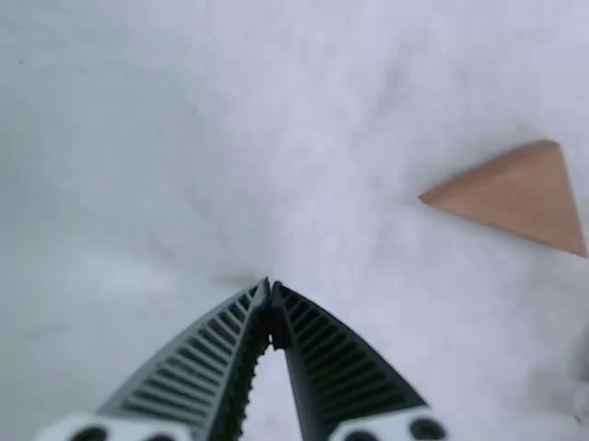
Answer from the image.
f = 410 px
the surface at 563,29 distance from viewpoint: 9.8 centimeters
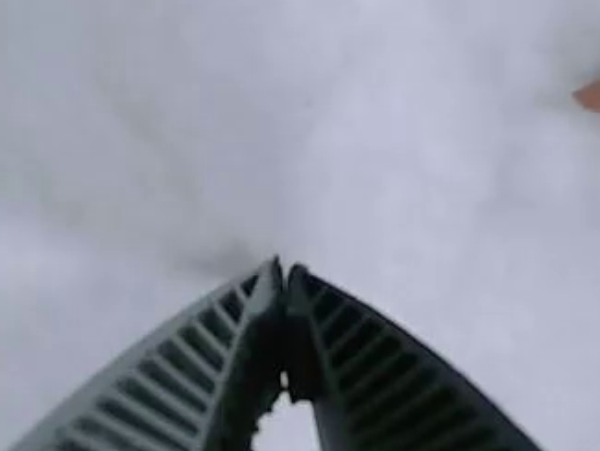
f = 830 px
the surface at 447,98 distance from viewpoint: 11.3 centimeters
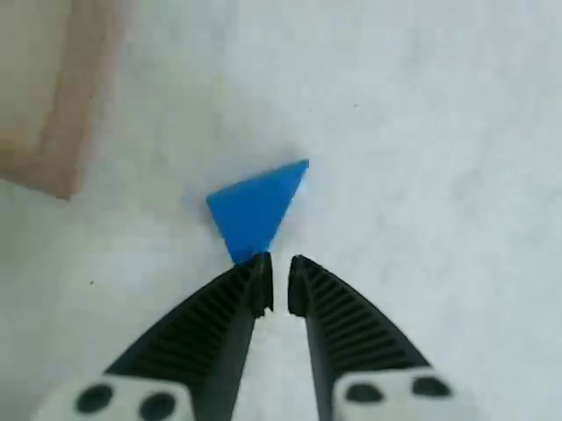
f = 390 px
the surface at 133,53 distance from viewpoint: 11.8 centimeters
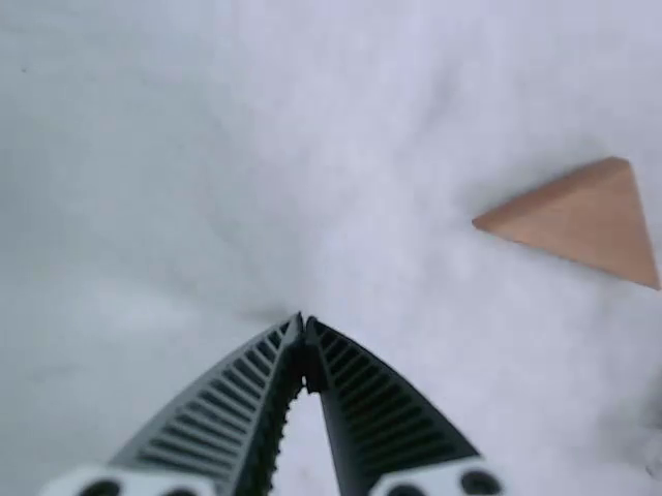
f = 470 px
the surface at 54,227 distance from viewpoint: 11.7 centimeters
